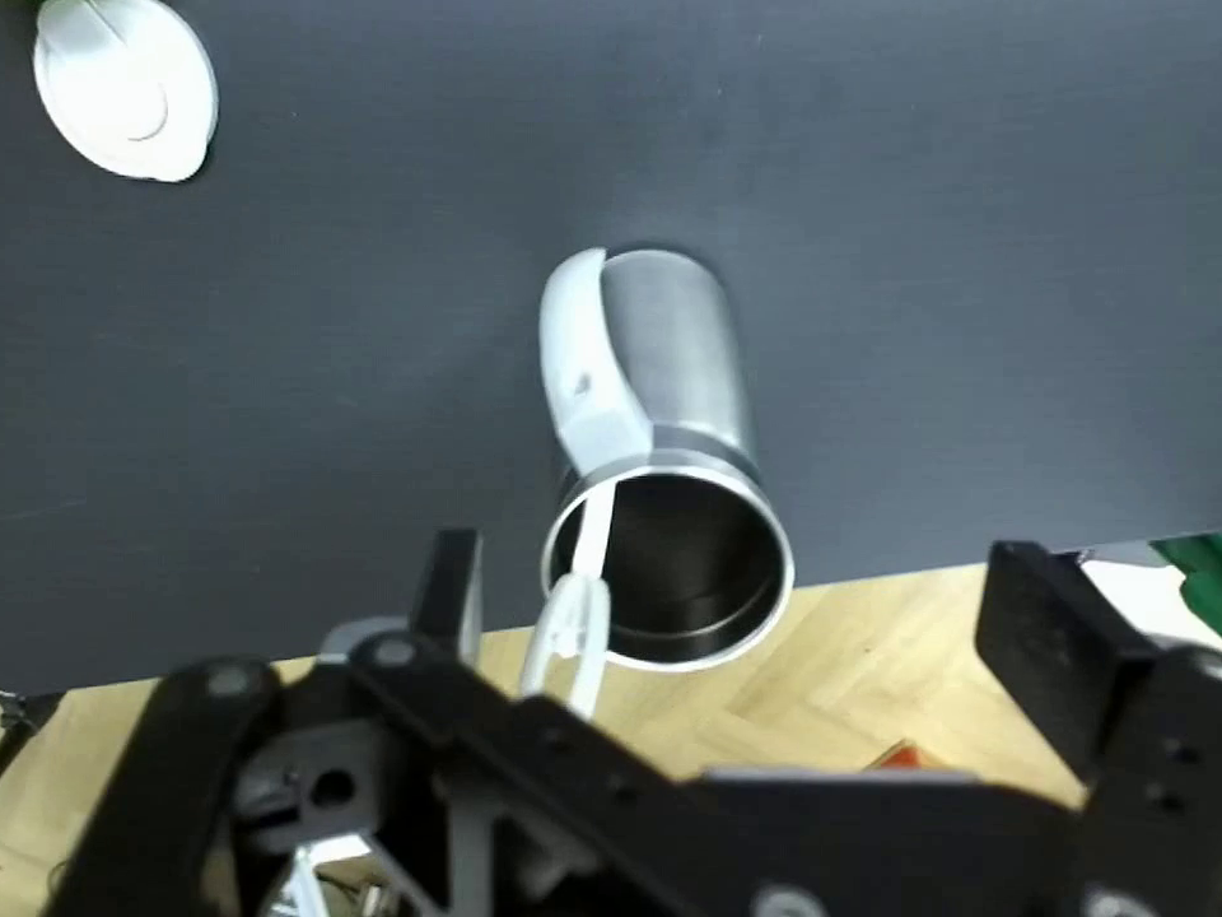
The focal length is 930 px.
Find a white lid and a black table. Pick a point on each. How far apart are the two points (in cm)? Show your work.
White lid: pixel (129, 89), depth ~ 45.6 cm
Black table: pixel (313, 320), depth ~ 52.4 cm
Offset in the image plane ~ 12.5 cm
Depth offset = 52.4 - 45.6 = 6.8 cm
Distance = sqrt(offset in the image plane**2 + depth offset**2) = sqrt(12.5**2 + 6.8**2) = 14.2 cm
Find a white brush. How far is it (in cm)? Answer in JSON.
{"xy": [568, 624], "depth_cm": 28.9}
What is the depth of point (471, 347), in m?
0.527
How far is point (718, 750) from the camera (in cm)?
166.5
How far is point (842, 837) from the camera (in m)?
0.088
